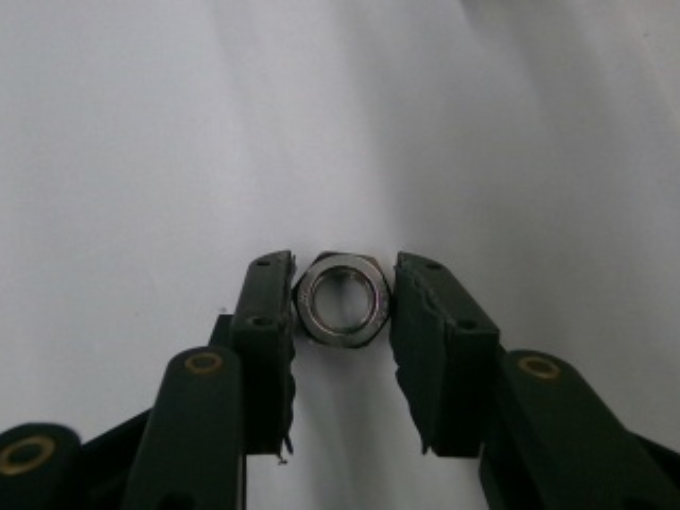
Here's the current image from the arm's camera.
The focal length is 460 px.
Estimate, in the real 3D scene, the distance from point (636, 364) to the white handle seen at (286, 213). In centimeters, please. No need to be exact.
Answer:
I don't see a white handle.
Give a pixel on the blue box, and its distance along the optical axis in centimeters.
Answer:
I can't find the blue box in this picture.
Quick one: depth of the steel hex nut, in centimeters? No need to be exact.
Answer:
Somewhere near 10 centimeters.
